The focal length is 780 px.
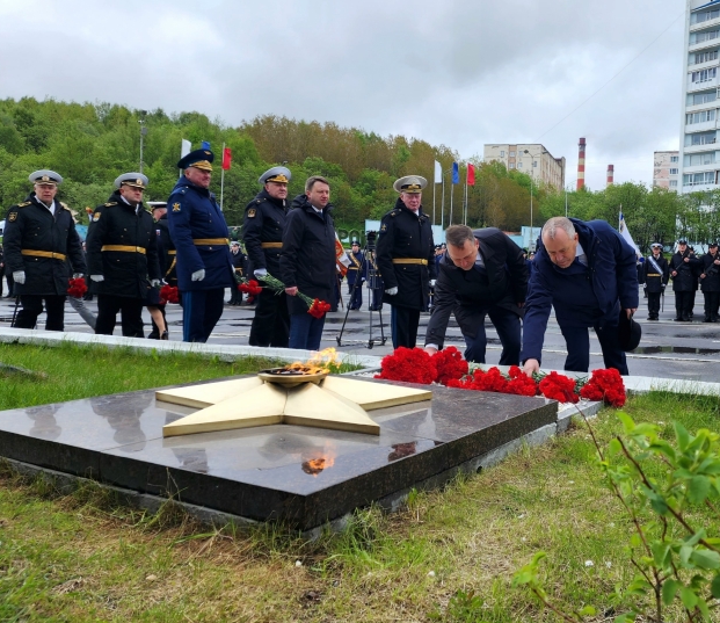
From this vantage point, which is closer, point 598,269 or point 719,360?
point 598,269

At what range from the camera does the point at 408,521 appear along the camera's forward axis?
3.22 m

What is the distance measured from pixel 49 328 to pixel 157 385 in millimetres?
4379

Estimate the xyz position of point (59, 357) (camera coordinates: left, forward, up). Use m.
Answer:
(2.77, 7.22, -0.43)

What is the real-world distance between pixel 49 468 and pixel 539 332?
3673mm

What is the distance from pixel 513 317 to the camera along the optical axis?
6979 mm

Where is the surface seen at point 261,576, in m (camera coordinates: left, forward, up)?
(0.33, 2.63, -0.89)

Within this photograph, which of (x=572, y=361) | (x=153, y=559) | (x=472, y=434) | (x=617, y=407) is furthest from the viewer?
(x=572, y=361)

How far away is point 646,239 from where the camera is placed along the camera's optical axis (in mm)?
66459

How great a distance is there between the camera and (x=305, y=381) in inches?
167

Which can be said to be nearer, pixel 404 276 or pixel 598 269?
pixel 598 269

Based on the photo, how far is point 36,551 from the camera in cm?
278

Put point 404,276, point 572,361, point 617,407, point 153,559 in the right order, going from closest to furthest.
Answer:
point 153,559 → point 617,407 → point 572,361 → point 404,276

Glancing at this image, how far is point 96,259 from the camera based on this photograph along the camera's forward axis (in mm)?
8791

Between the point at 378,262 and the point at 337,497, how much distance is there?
5.58 m

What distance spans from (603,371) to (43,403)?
3.80 metres

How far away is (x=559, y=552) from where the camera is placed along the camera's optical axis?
9.21 feet

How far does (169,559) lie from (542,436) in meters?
2.58

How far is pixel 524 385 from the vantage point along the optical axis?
517cm

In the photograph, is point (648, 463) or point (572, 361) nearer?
point (648, 463)

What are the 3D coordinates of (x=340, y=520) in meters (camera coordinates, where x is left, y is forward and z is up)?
(0.08, 3.01, -0.80)

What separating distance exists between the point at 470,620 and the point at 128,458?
64.5 inches

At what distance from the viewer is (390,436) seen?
379cm
